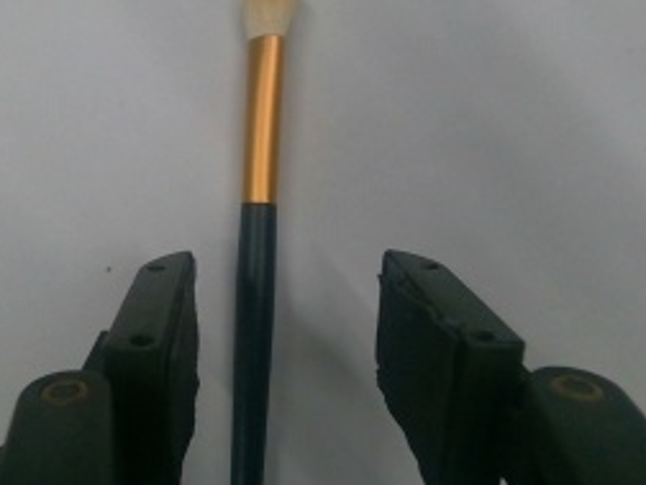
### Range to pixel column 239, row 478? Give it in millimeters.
~114 millimeters

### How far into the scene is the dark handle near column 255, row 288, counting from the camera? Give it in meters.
~0.114 meters

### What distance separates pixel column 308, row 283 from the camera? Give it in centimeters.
~12.1 centimeters

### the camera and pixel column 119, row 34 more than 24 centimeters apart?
no

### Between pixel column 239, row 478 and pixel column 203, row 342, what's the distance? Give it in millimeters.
~29 millimeters

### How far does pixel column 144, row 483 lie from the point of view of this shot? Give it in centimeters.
~6.7 centimeters

